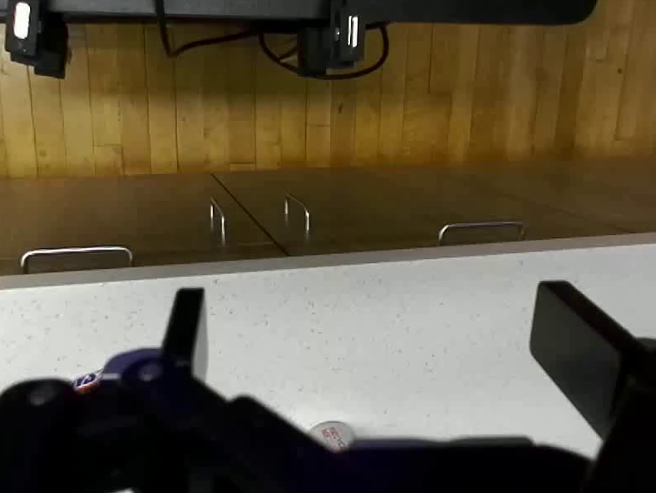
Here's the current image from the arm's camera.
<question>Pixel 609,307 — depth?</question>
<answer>Approximately 62.3cm</answer>
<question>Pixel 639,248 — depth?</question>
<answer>Approximately 61.1cm</answer>
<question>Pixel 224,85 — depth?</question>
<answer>Approximately 128.5cm</answer>
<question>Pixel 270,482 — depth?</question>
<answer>Approximately 8.2cm</answer>
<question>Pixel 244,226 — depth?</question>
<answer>Approximately 70.9cm</answer>
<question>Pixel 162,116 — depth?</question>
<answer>Approximately 125.7cm</answer>
